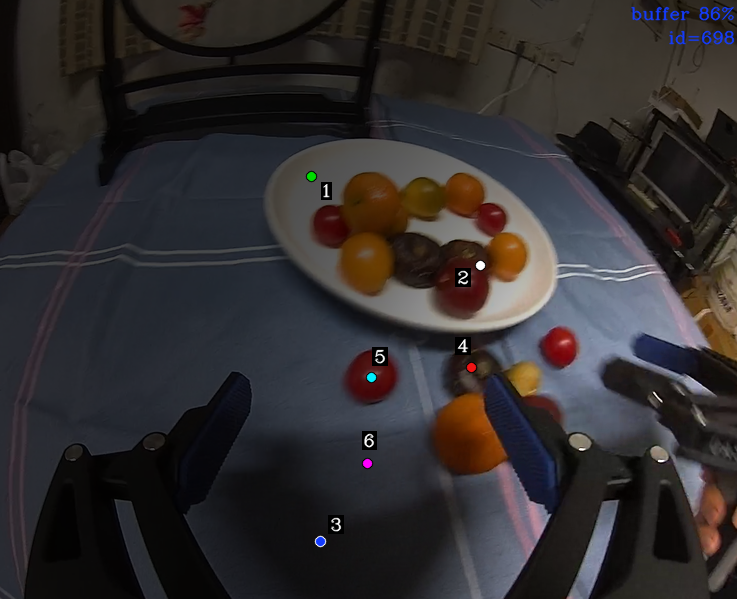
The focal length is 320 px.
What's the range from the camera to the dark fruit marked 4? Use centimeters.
18.1

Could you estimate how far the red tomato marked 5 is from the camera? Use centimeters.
16.5

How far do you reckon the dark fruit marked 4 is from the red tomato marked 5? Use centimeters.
6.2

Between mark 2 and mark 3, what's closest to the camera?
mark 3

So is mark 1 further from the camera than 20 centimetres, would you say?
yes

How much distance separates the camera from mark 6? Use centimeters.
15.4

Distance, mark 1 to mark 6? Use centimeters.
24.8

